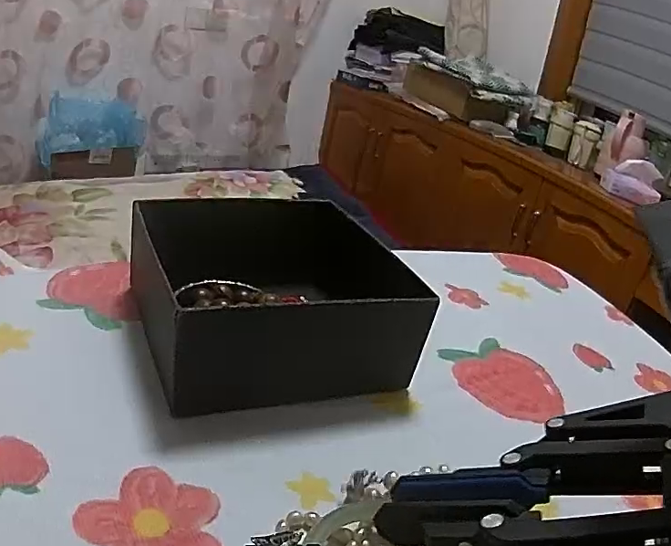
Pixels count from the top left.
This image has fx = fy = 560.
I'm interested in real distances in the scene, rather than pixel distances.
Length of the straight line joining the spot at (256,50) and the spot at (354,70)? roughly 0.44 m
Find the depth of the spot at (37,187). roughly 1.21 m
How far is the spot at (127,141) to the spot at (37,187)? roughly 0.72 m
